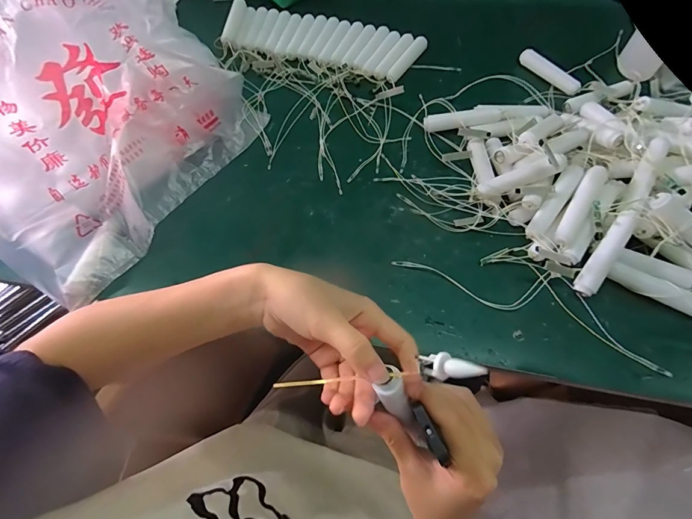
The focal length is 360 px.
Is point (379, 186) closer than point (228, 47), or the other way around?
point (379, 186)

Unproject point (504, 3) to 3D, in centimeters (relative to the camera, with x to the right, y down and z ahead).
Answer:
(24.1, -38.9, 54.8)

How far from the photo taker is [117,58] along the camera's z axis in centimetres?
41.9

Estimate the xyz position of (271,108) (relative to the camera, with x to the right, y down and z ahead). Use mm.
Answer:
(-103, -208, 495)

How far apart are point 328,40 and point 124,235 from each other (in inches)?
15.33

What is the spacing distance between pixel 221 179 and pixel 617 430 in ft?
2.06

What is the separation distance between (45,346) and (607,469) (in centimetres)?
66.0

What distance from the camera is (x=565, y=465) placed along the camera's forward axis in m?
0.57

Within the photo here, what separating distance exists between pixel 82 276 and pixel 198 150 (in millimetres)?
185

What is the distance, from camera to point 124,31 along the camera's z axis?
416mm

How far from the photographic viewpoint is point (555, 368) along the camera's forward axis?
1.031 ft

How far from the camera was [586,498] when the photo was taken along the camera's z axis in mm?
500

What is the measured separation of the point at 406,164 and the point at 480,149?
8.5 cm

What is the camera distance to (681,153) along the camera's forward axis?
1.171 ft

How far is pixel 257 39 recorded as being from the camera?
54.3cm

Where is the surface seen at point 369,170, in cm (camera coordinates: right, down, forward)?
(2.8, -10.7, 43.1)

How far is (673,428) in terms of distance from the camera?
0.41 meters

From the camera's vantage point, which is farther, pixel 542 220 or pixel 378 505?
pixel 378 505

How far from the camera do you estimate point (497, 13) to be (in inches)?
21.24

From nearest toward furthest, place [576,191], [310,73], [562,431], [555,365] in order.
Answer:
[555,365] < [576,191] < [310,73] < [562,431]

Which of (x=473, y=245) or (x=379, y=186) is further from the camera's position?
(x=379, y=186)

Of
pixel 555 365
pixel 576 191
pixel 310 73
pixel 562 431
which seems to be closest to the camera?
pixel 555 365

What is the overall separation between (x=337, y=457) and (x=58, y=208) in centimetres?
45.5
